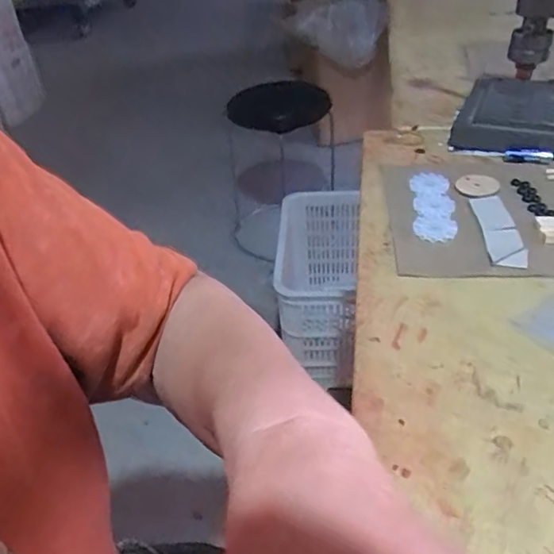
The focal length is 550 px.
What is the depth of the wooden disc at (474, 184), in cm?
56.9
